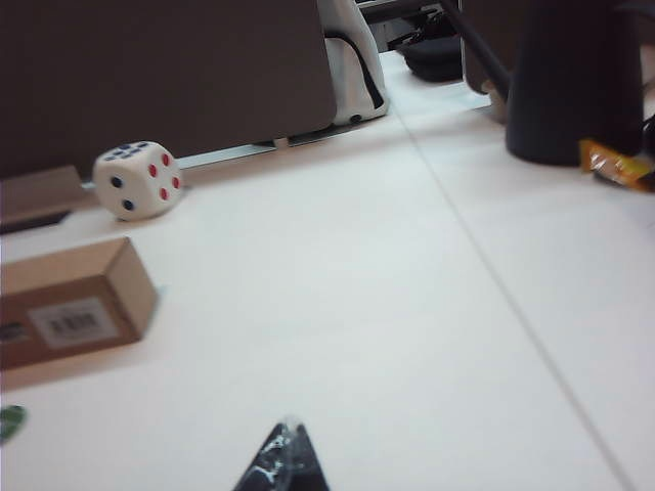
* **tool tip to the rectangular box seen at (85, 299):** 12.8 inches
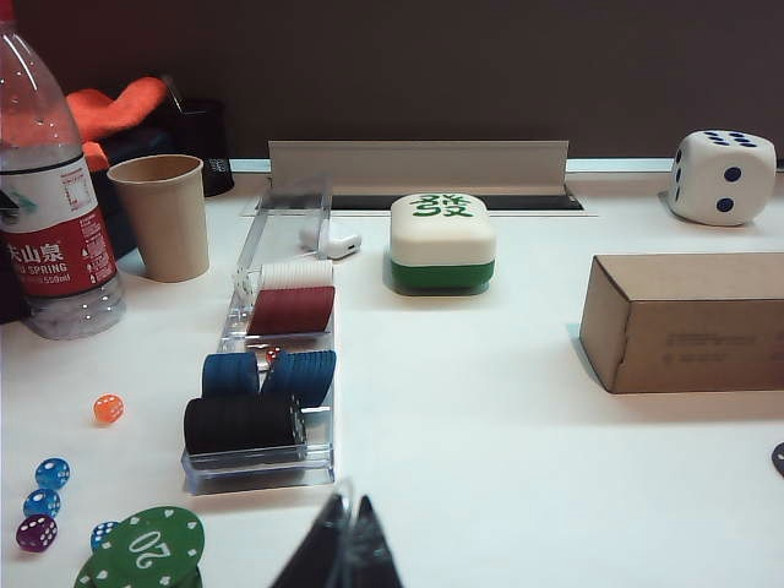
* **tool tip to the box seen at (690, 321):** 11.6 inches
